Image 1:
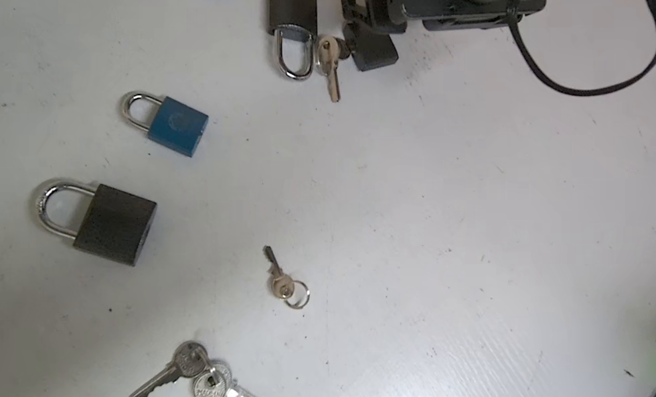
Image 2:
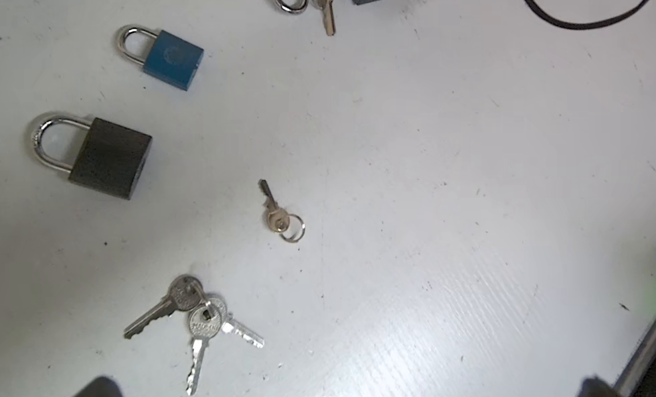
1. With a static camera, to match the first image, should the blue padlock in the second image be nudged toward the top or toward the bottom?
toward the bottom
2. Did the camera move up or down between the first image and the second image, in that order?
down
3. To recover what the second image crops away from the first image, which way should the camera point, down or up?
up
